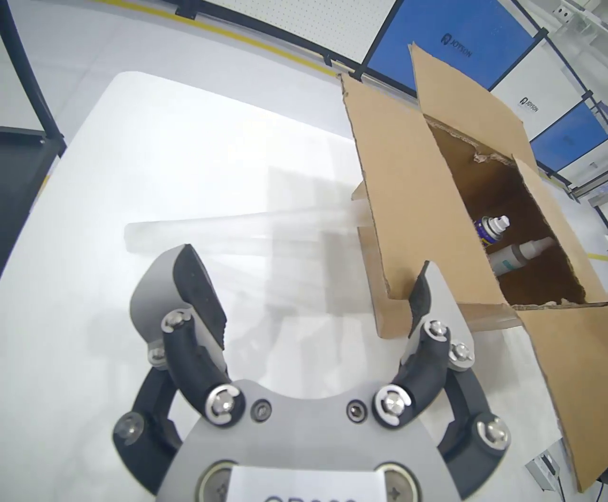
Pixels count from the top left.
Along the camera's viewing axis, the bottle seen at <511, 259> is 34.9 centimetres out.
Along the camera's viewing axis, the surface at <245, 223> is 29.7 centimetres out.
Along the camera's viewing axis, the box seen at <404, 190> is 17.5 centimetres out.
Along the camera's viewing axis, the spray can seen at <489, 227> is 33.0 centimetres out.
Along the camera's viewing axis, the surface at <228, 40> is 161.6 centimetres out.
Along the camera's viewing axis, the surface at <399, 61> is 207.1 centimetres out.
